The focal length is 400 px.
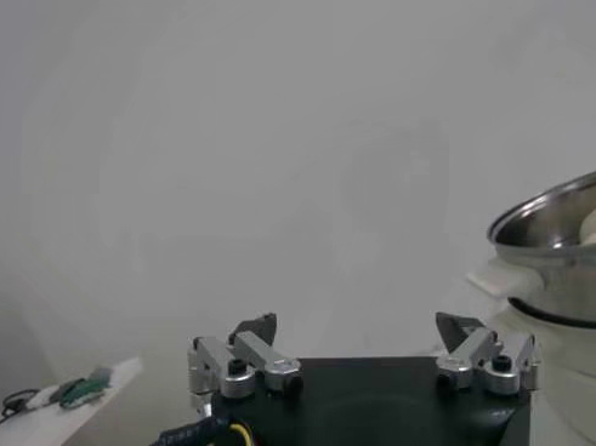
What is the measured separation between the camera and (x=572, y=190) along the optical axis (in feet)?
1.60

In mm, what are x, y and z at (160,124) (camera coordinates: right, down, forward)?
(-226, -164, 688)

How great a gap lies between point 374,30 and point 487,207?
1.146 feet

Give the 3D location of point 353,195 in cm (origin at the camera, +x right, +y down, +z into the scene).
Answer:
(9.5, -4.6, 66.9)

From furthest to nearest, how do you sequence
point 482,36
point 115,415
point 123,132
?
point 115,415
point 123,132
point 482,36

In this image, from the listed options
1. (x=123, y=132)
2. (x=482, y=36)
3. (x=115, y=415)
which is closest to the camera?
(x=482, y=36)

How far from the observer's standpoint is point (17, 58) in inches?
27.58

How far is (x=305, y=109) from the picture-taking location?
66.4cm

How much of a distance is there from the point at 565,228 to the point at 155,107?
2.118 feet

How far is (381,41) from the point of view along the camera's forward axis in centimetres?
64.3

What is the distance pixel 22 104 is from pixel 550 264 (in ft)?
2.65

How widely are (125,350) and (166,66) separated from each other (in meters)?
0.49

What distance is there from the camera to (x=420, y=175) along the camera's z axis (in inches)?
25.83

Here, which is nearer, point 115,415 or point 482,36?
point 482,36

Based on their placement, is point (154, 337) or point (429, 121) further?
point (154, 337)

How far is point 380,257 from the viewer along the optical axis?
674 millimetres

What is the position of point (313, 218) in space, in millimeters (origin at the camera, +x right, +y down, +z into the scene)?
(28, -7, 678)

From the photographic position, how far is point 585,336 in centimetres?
31.1

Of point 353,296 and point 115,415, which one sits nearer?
point 353,296

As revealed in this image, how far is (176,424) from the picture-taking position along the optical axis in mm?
739

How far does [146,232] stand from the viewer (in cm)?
70.6

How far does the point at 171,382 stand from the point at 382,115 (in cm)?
59.4

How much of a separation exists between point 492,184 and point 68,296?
29.74 inches
